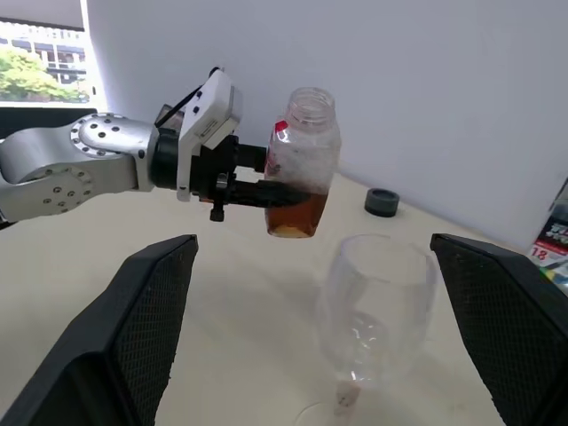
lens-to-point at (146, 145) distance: 27.8 centimeters
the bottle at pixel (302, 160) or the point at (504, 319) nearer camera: the point at (504, 319)
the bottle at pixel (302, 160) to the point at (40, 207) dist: 21.0 centimeters
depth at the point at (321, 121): 26.8 centimeters
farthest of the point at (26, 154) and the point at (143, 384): the point at (26, 154)
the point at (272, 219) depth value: 33.3 centimeters
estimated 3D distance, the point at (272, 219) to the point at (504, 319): 26.8 centimeters
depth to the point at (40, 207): 27.2 centimeters
